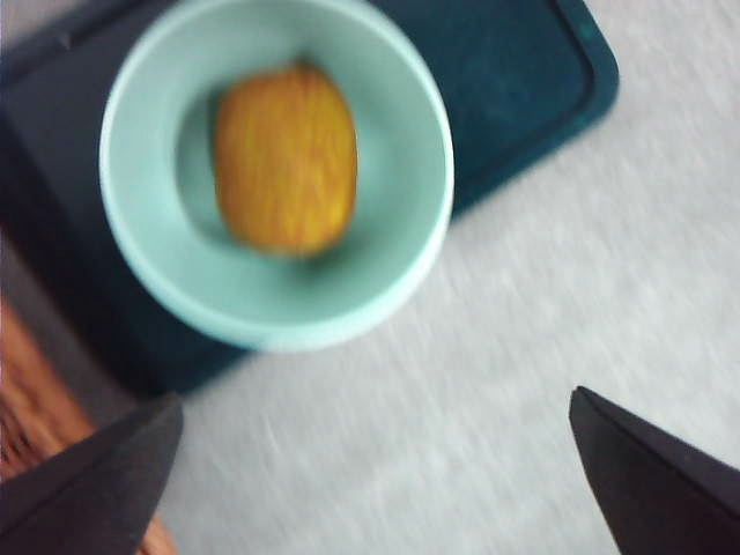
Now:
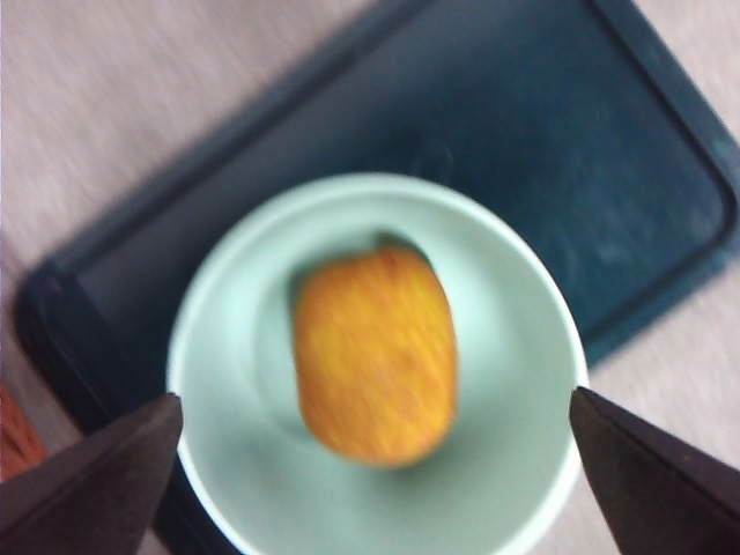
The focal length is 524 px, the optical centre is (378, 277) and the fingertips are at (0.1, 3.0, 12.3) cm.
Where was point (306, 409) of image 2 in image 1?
[223, 198]
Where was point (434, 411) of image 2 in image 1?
[333, 205]
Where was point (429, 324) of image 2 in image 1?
[333, 129]
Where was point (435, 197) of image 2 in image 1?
[346, 12]
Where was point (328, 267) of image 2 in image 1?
[248, 78]
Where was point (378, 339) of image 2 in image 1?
[287, 135]
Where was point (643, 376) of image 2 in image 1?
[511, 219]
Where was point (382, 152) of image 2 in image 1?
out of view
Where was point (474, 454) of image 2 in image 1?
[363, 251]
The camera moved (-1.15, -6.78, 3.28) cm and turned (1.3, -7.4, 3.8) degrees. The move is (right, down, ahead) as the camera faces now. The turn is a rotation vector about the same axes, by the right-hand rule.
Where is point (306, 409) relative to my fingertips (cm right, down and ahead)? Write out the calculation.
Match in image 1: (223, 198)
Lens distortion: small
Corrected for the turn = (223, 198) rotated by (-1.3, 7.4, -3.8) degrees = (290, 220)
Shift in y = 220 − 409 = -189 px
Pixels from centre = 220 − 277 = -57 px
Depth = (focal length × move down − pixels from centre × move ahead) ÷ shift = (524 × (-6.78) − (-57) × 3.28) ÷ (-189) = (-3552.72 − (-186.96)) ÷ (-189) = -3365.76 ÷ (-189) = 17.8 cm
Right of the camera = (x − centre x) × depth ÷ focal length = (306 − 378) × 17.8 ÷ 524 = -2.4 cm
Down from the camera = (y − centre y) × depth ÷ focal length = (409 − 277) × 17.8 ÷ 524 = 4.5 cm
Offset = (right, down, depth) − fingertips = (-2.4, 4.5, 17.8) − (0.1, 3.0, 12.3) = (-2.5, 1.5, 5.5) cm
Is that point where the fingertips would close? no
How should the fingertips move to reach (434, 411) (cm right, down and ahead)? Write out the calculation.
Match in image 1: (333, 205)
Lens distortion: small
Corrected for the turn = (333, 205) rotated by (-1.3, 7.4, -3.8) degrees = (397, 218)
Shift in y = 218 − 411 = -193 px
Pixels from centre = 218 − 277 = -59 px
Depth = (focal length × move down − pixels from centre × move ahead) ÷ shift = (524 × (-6.78) − (-59) × 3.28) ÷ (-193) = (-3552.72 − (-193.52)) ÷ (-193) = -3359.2 ÷ (-193) = 17.4 cm
Right of the camera = (x − centre x) × depth ÷ focal length = (434 − 378) × 17.4 ÷ 524 = 1.9 cm
Down from the camera = (y − centre y) × depth ÷ focal length = (411 − 277) × 17.4 ÷ 524 = 4.4 cm
Offset = (right, down, depth) − fingertips = (1.9, 4.4, 17.4) − (0.1, 3.0, 12.3) = (1.8, 1.4, 5.1) cm
Is that point where the fingertips would close? no
